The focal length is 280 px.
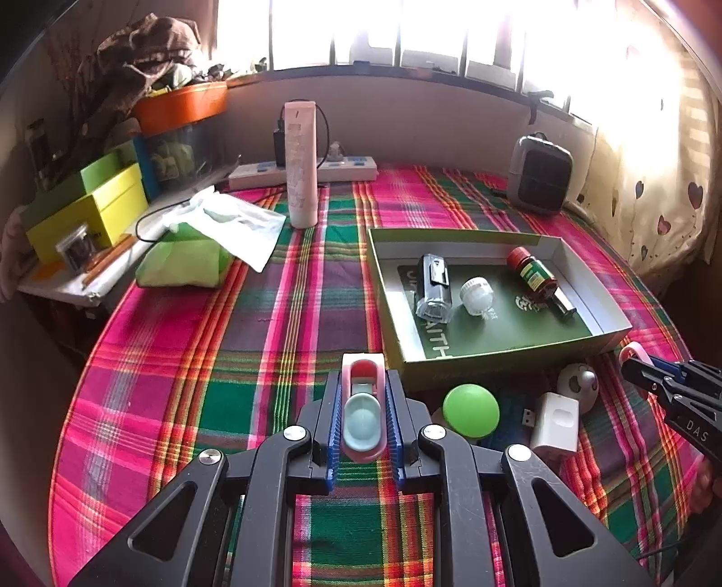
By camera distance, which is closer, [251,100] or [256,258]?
[256,258]

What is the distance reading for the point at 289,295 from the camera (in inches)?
9.18

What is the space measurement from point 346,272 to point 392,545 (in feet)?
0.718

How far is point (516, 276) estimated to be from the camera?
0.261m

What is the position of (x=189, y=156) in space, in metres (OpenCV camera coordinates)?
(-0.342, -0.303, 0.419)

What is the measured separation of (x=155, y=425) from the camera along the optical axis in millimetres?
140

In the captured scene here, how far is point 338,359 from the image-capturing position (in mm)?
189

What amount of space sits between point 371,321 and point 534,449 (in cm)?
15.0

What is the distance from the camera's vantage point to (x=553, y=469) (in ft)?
0.409

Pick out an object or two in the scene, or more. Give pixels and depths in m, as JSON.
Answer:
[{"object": "pale blue inset", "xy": [363, 418], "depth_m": 0.099}]

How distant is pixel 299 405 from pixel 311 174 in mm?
229

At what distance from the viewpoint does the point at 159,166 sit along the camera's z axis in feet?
1.331

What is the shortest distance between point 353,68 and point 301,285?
1.688 feet

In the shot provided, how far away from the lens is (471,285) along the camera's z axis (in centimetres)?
20.9

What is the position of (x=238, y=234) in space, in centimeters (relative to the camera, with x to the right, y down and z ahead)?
(-12.5, -7.5, 25.9)

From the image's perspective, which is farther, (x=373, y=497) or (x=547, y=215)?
(x=547, y=215)

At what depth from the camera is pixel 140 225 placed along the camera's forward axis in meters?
0.338

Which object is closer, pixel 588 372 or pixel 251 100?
pixel 588 372
